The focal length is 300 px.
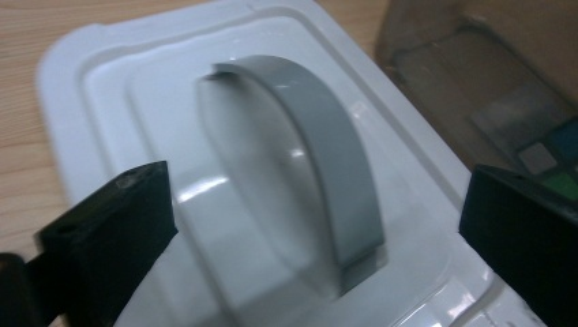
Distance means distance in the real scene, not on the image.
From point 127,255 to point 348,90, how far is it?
0.15 meters

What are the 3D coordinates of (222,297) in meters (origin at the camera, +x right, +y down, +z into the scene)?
(-0.027, 0.055, 0.121)

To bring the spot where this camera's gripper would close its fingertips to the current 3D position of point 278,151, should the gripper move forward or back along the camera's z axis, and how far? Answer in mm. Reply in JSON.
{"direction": "forward", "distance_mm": 41}

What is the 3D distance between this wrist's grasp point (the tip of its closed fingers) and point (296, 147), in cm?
4.7

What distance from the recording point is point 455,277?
13.8 cm

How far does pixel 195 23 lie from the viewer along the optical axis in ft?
0.62

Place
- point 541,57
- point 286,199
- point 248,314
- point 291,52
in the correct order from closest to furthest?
point 248,314 < point 286,199 < point 291,52 < point 541,57

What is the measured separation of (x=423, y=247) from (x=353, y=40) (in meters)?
0.14

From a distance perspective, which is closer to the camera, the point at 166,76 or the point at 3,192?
the point at 3,192

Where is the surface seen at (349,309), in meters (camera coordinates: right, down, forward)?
(0.026, 0.062, 0.125)

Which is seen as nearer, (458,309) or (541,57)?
(458,309)

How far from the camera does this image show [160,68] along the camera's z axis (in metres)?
0.17

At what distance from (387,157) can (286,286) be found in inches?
3.43

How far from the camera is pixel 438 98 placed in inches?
7.46

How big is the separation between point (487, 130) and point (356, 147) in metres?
0.12

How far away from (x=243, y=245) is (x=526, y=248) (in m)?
0.10

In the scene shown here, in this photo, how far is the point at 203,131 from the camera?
6.07 inches

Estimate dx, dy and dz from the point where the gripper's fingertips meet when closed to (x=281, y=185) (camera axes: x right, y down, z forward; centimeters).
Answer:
(-1.3, 0.3, 3.3)

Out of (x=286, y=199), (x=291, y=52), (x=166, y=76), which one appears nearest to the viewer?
(x=286, y=199)

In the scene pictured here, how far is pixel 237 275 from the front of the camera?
12.5cm

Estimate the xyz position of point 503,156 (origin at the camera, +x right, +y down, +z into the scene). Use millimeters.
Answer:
(128, -5, 175)

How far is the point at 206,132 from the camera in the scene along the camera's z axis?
154mm

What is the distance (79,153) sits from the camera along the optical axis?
0.457ft

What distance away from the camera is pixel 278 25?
0.20 m

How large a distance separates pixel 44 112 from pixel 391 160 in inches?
7.12

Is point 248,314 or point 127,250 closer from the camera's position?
point 127,250

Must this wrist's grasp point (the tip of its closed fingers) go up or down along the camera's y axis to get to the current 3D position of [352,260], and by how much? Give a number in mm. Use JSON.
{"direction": "down", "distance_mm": 30}
